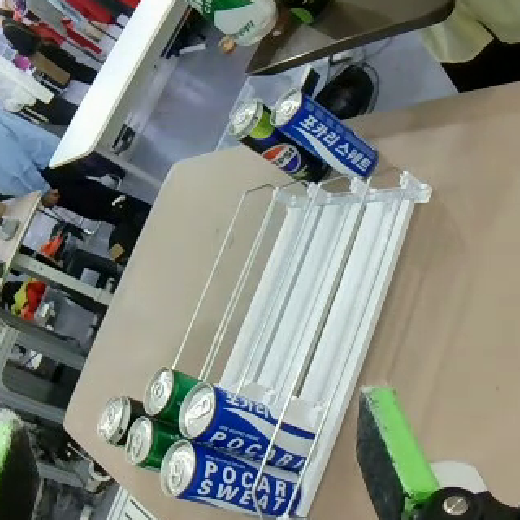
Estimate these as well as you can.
need width of the blue can at pixel (303, 119)
Roughly is fine.
2 in
Tell me how long the blue can at pixel (303, 119) is, end to end. Roughly is fine.
5 in
Which sits in front relative to the camera, the green can at pixel (150, 437) or the blue can at pixel (303, 119)?
the green can
